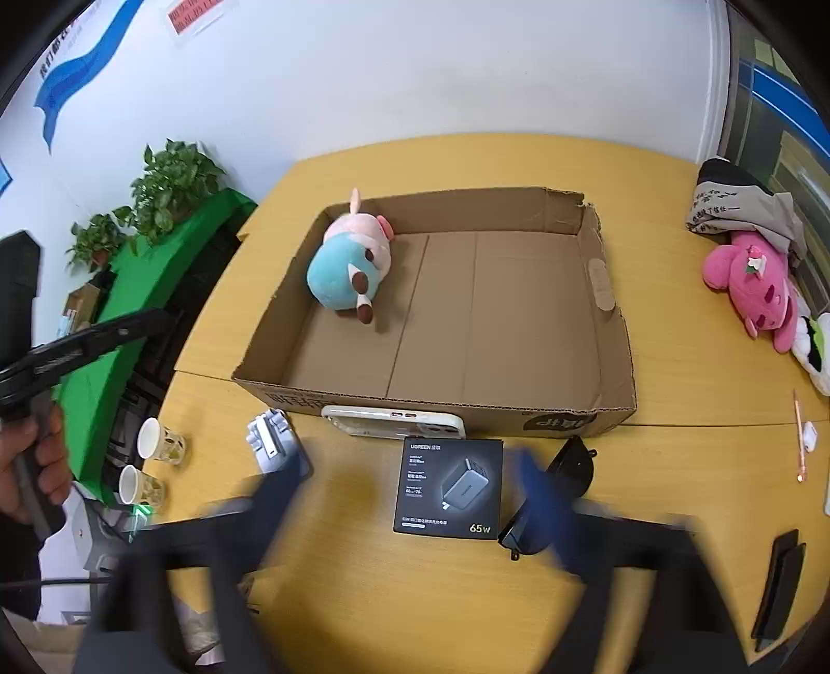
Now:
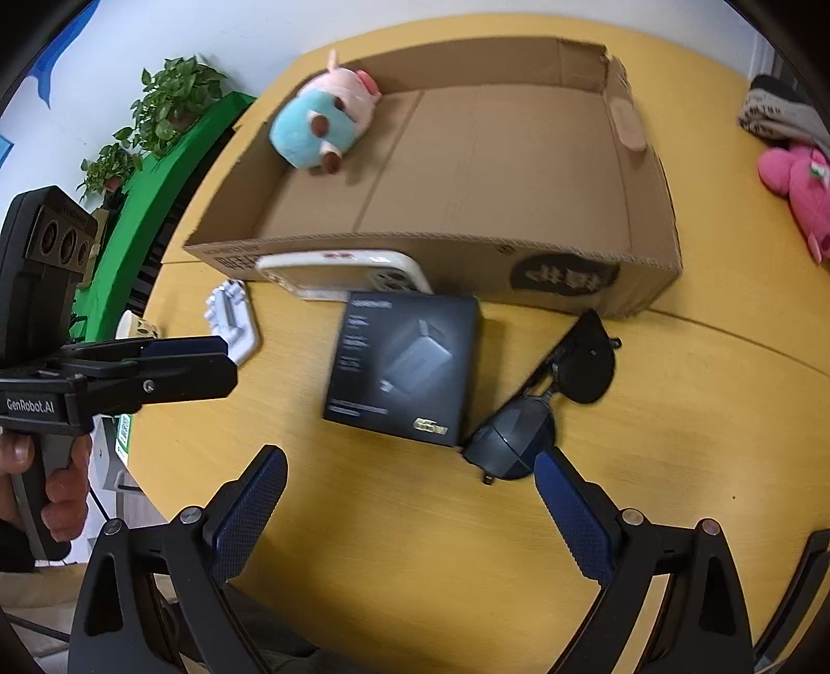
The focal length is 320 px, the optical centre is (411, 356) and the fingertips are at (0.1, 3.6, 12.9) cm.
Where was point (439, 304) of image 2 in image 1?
[476, 446]
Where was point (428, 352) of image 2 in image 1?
[473, 480]
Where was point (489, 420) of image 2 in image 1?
[515, 518]
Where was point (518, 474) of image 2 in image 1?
[538, 549]
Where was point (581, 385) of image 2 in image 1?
[571, 487]
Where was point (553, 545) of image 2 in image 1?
[562, 593]
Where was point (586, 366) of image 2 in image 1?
[574, 473]
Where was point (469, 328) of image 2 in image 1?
[499, 461]
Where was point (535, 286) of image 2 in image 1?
[540, 427]
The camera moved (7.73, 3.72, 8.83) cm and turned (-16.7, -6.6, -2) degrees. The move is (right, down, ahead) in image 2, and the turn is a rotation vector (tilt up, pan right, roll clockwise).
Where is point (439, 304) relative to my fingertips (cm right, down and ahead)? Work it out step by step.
Same point in image 1: (476, 446)
Lens distortion: small
Without the rotation = (476, 446) rotated by (16.7, 6.6, 2) degrees = (511, 354)
Parallax in x = 511 - 439 = 72 px
Pixels from centre = 511 - 411 = 100 px
Depth = (focal length * move right - pixels from centre * move ahead) / parallax = (320 * 7.73 - 100 * 8.83) / 72 = (2473.6 - 883) / 72 = 1590.6 / 72 = 22.1 cm
Right of the camera = (x - centre x) * depth / focal length = (439 - 411) * 22.1 / 320 = 1.9 cm
Down from the camera = (y - centre y) * depth / focal length = (304 - 356) * 22.1 / 320 = -3.6 cm
Offset = (right, down, depth) - fingertips = (1.9, -3.6, 22.1) - (0.1, 3.6, 12.9) = (1.8, -7.2, 9.2) cm
Would the fingertips close on that exact spot? no
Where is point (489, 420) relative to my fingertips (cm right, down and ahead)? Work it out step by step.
Same point in image 1: (515, 518)
Lens distortion: too large to triangulate
Depth by eye ~ 20.0 cm
Right of the camera ~ 5.1 cm
Down from the camera ~ 4.2 cm
Offset = (right, down, depth) - fingertips = (5.1, 4.2, 20.0) - (0.1, 3.6, 12.9) = (5.0, 0.6, 7.1) cm
Would the fingertips close on that exact spot? no
